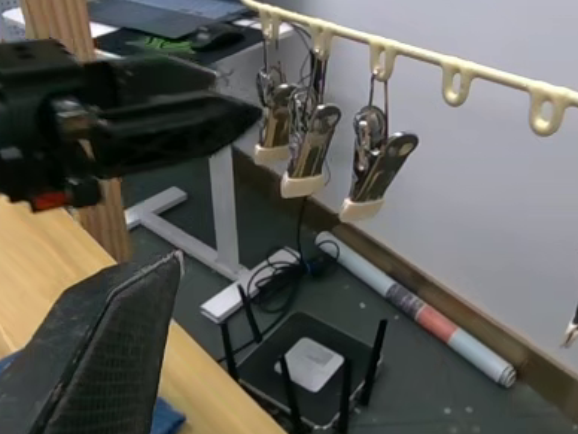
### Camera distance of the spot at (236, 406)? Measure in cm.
I'd say 38.5cm.

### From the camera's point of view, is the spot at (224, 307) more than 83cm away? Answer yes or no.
yes

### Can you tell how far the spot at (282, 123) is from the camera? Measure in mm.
263mm.

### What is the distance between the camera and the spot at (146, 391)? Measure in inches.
Approximately 3.6in.

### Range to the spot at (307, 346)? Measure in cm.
That's 120.9cm.

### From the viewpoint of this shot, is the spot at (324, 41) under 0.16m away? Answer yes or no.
no

